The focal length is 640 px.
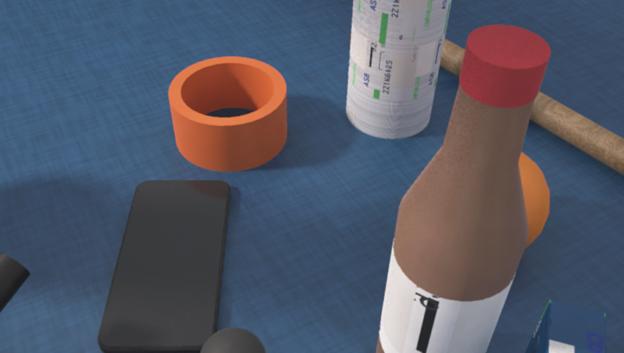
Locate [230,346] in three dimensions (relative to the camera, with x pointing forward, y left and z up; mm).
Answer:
(359, 45, -95)

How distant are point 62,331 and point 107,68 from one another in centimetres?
30.0

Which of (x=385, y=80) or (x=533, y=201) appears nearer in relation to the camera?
(x=533, y=201)

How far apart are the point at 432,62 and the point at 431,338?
0.26 metres

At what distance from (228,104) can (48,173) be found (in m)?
0.16

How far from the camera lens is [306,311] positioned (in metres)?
0.42

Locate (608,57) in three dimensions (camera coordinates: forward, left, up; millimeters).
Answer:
(655, -302, 121)

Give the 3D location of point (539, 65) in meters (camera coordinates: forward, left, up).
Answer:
(0.226, -0.080, 0.039)

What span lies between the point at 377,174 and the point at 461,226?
0.831 feet

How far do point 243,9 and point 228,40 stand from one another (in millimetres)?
66

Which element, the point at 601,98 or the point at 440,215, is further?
the point at 601,98

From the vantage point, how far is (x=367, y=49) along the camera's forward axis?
506 mm

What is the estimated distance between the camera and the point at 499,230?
0.27 m

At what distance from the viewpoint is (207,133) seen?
0.50 meters

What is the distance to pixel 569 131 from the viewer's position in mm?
540

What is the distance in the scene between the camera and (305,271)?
44.9cm

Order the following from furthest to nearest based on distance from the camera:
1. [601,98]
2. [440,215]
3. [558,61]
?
[558,61], [601,98], [440,215]

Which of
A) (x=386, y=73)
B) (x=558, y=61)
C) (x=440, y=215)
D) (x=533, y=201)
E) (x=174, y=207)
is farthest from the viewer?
(x=558, y=61)

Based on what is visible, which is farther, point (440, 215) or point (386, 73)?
point (386, 73)

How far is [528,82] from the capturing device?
0.23m

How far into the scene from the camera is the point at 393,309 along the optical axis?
0.33m

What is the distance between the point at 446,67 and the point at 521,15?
15.7cm

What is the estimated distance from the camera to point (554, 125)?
1.801 ft
